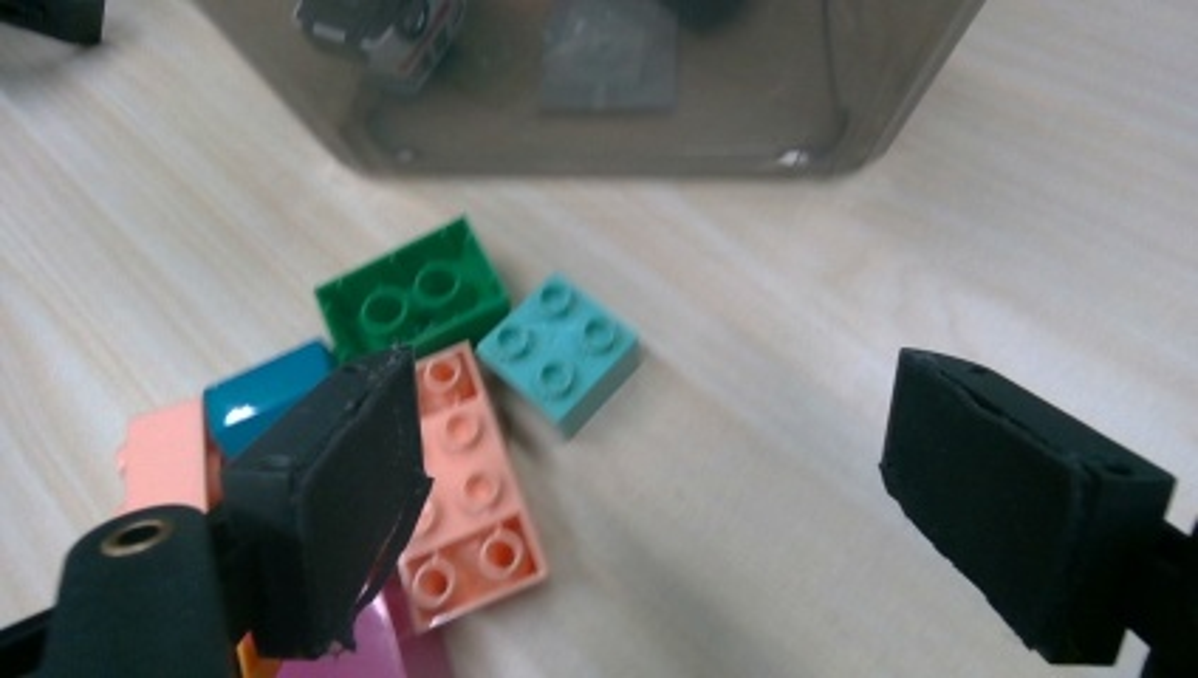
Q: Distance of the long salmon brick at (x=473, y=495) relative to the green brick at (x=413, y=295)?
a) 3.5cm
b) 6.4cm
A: b) 6.4cm
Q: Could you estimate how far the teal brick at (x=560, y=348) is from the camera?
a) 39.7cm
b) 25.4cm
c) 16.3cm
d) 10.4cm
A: c) 16.3cm
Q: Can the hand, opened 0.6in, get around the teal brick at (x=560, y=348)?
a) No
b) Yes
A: a) No
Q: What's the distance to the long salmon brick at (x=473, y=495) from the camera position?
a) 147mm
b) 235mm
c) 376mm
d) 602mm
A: a) 147mm
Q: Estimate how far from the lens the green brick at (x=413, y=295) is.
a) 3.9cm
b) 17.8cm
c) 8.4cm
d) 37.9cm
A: b) 17.8cm
